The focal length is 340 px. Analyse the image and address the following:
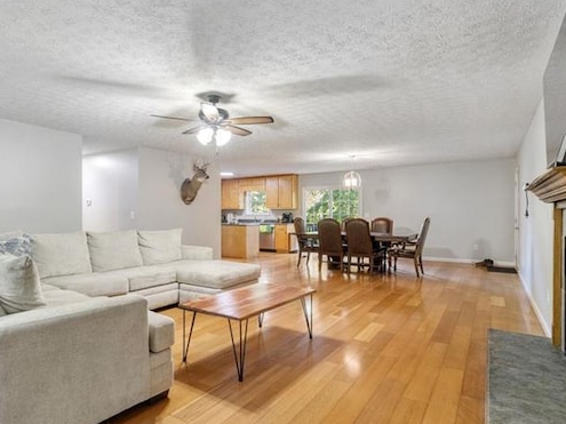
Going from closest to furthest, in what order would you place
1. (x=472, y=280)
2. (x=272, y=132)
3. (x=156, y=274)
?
(x=156, y=274) < (x=272, y=132) < (x=472, y=280)

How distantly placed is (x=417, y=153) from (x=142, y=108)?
5.20 meters

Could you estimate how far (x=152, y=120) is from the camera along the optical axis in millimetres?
4250

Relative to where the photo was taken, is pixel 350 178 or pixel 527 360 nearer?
pixel 527 360

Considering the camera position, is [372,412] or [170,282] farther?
[170,282]

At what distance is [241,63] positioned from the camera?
107 inches

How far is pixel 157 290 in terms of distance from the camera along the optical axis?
3.83 meters

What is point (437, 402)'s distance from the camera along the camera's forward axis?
6.75 ft

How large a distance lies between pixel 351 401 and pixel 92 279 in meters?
2.71

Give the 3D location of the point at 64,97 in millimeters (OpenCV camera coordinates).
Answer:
(-2227, -1161, 3336)

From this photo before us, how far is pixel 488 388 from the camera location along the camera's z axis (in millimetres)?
1869

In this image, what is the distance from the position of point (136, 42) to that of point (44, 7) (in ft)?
1.80

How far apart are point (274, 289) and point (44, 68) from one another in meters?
2.70

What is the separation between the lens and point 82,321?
1601mm

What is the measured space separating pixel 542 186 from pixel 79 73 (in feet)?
11.4

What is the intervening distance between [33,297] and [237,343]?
1698 millimetres

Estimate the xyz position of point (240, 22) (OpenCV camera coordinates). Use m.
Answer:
(-0.27, -1.18, 2.14)

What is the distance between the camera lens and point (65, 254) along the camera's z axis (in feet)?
11.4

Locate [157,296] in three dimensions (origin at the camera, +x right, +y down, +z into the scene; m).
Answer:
(-1.45, 0.97, 3.78)

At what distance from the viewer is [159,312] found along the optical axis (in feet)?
12.5

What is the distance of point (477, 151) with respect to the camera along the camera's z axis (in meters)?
6.65

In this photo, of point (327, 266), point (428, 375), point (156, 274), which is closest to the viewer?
point (428, 375)

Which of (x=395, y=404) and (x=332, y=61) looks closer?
(x=395, y=404)
